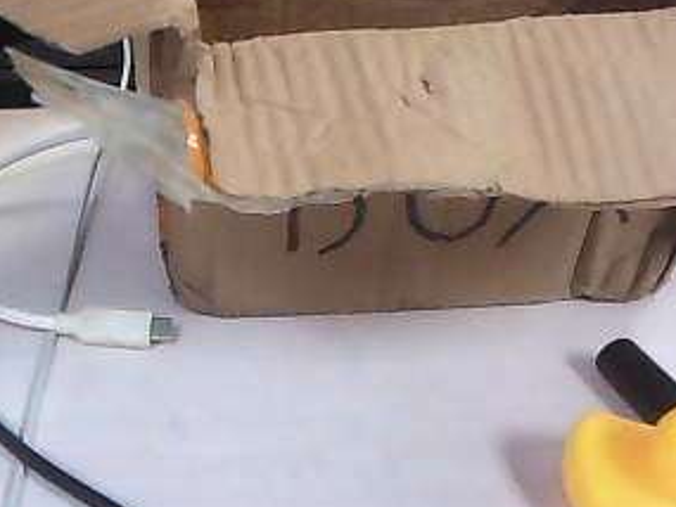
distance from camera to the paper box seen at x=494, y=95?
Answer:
About 269 millimetres from the camera.
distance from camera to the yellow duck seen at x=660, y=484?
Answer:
About 298 millimetres from the camera.
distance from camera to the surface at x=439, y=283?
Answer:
About 377 millimetres from the camera.
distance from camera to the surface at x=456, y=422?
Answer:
About 347 millimetres from the camera.
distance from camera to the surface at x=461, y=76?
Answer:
About 270 millimetres from the camera.
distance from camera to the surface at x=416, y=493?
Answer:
About 321 millimetres from the camera.
